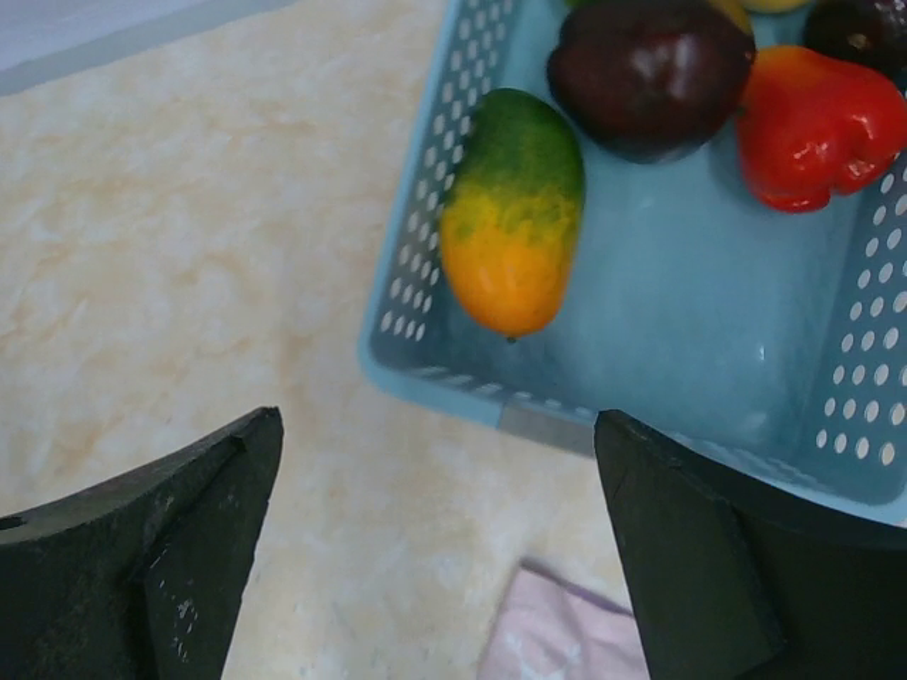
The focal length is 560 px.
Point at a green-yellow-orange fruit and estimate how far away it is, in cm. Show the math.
Position in the image: (512, 213)
Endpoints: (482, 324), (547, 105)
Size in pixels = sqrt((547 - 482)^2 + (324 - 105)^2) = 228 px
True size ≈ 10.6 cm
Distance from the camera = focal length * true size / size in pixels = 560 * 10.6 / 228 = 26.0 cm
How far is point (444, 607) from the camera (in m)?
0.295
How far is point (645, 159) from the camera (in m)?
0.265
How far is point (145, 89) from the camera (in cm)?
35.6
